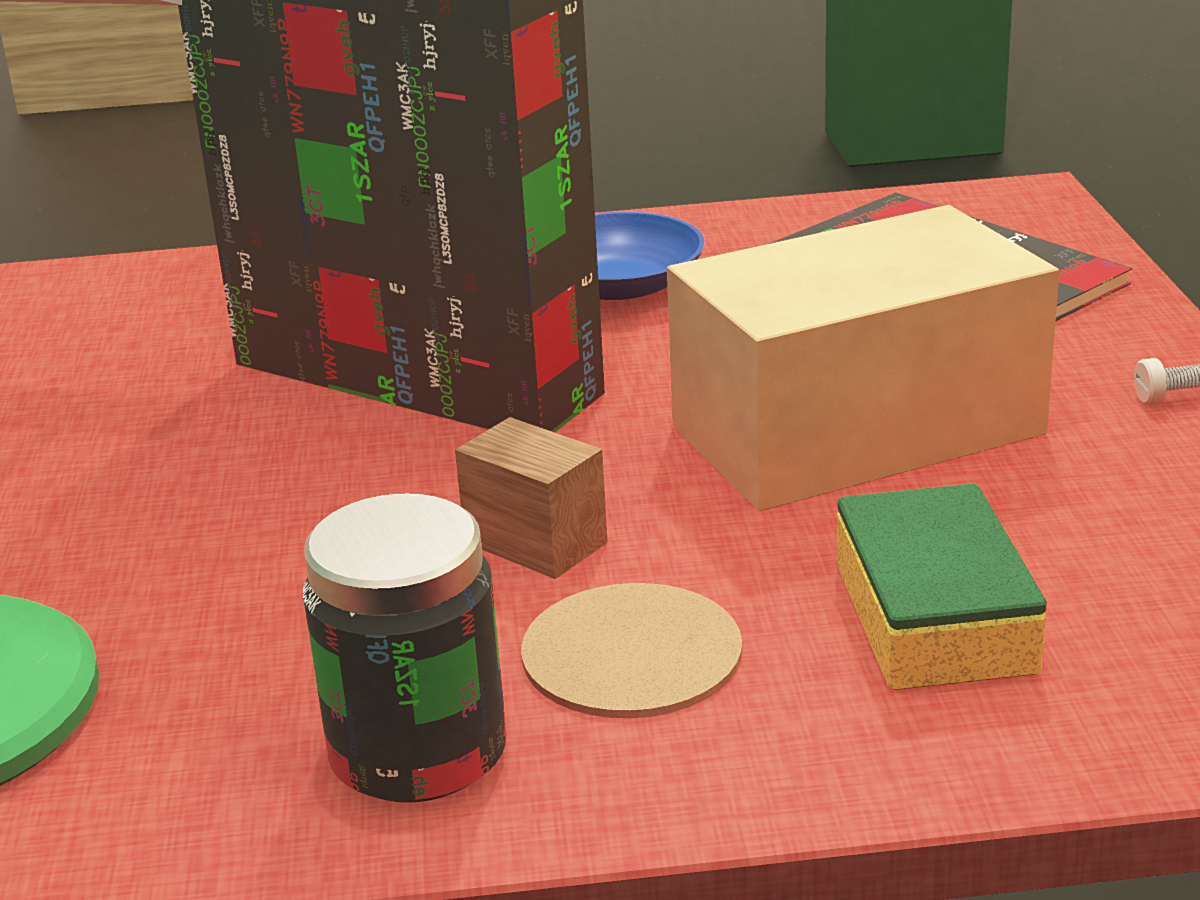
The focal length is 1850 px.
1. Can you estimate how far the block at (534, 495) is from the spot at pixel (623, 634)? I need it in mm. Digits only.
77
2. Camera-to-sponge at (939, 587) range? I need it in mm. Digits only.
739
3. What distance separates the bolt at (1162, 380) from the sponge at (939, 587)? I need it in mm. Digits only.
253
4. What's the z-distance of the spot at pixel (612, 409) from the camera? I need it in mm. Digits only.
965
